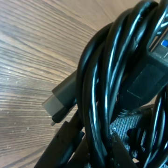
The image puts the spot at pixel x=118, y=70 at a depth of 80 millimeters.
In camera coordinates, the spot at pixel x=9, y=13 has a depth of 234 millimeters.
The estimated depth of the spot at pixel x=164, y=50 from the camera is 78 millimeters.
Of the pair the spot at pixel x=25, y=63 and the grey plug at x=59, y=100, the one farther out is the spot at pixel x=25, y=63.
The nearer to the camera, of the spot at pixel x=92, y=78 and the spot at pixel x=64, y=46, is the spot at pixel x=92, y=78.
